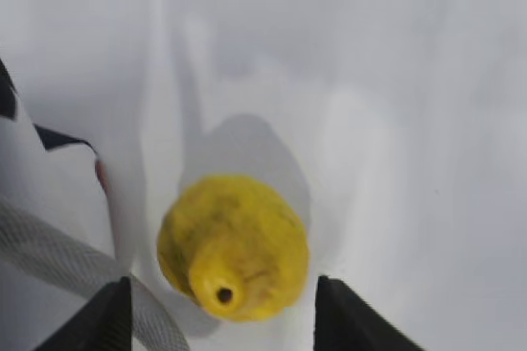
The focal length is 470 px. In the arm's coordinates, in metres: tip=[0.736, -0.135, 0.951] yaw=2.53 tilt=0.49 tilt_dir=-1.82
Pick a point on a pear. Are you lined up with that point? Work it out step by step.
Pear: pixel (234, 248)
Where the gripper would land: (246, 284)
Gap right in the picture: about -0.006 m
Gap up in the picture: about 0.013 m
Picture right, in the arm's axes = (cos(yaw), sin(yaw)) = (cos(2.53), sin(2.53)) = (-0.819, 0.574)
Picture up, in the arm's axes = (-sin(yaw), cos(yaw)) = (-0.574, -0.819)
Move = gap right * picture right + gap up * picture up = -0.006 * (-0.819, 0.574) + 0.013 * (-0.574, -0.819) = (-0.003, -0.014) m
Goal = tip + move = (0.736, -0.135) + (-0.003, -0.014) = (0.733, -0.149) m
Length of the move = sqrt((-0.003)^2 + (-0.014)^2) = 0.014 m
Lined up (within 0.02 m)? 0.014 < 0.02, so yes
